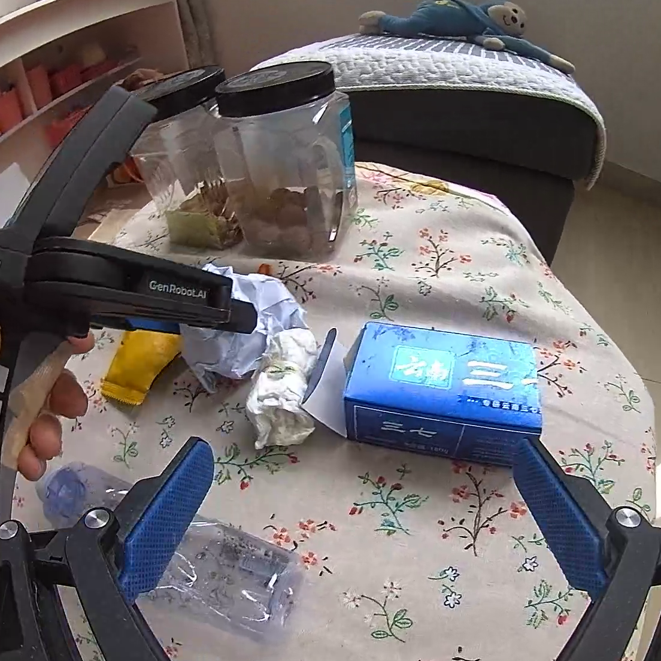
Operator: If this image were split down the middle into two tiles, which tile would hold the yellow packet located at (143,354), right or left?
Robot: Left
Operator: A person stands in front of the camera, facing it. Which of their hands, left or right, is farther from the blue box located at (449,395)?
Robot: Right
Operator: Would cropping away the left half of the photo leave the yellow packet located at (143,354) in it?
Robot: No
